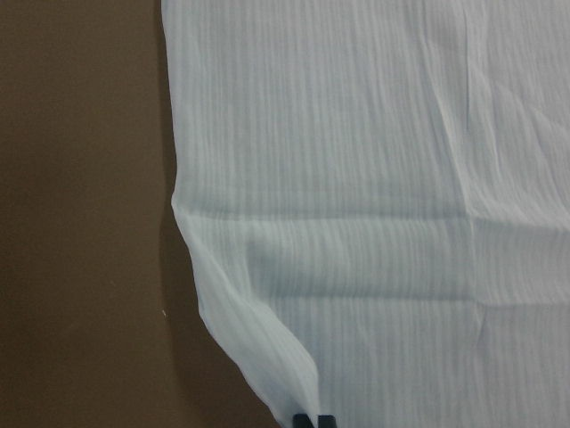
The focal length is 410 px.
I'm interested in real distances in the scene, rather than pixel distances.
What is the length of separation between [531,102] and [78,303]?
0.263 meters

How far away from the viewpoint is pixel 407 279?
20.5 centimetres

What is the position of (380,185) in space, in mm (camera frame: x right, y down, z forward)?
(49, -16, 214)

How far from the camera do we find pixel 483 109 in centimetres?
23.5

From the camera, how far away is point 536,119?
23.9cm

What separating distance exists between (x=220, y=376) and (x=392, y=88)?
17.3cm

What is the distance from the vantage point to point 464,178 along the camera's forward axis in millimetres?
222

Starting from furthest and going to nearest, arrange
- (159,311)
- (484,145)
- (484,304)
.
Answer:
(484,145) → (484,304) → (159,311)

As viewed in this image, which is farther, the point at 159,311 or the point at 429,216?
the point at 429,216

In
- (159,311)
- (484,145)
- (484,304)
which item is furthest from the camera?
(484,145)

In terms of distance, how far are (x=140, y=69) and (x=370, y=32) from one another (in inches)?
5.06

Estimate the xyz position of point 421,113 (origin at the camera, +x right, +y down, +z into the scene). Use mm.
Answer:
(75, -57, 228)

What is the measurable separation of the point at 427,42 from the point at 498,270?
0.134m

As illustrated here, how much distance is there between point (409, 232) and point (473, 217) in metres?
0.037

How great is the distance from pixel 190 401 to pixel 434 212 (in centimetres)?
14.8

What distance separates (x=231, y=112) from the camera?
211 millimetres

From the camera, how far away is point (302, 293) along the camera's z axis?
0.638ft

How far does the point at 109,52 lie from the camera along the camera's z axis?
21.1 centimetres

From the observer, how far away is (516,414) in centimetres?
19.7

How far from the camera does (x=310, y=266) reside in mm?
199

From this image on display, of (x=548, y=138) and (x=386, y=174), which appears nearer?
(x=386, y=174)

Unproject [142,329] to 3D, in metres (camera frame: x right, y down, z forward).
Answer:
(-0.063, 0.050, 0.182)

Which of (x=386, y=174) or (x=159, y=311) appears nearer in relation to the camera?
(x=159, y=311)
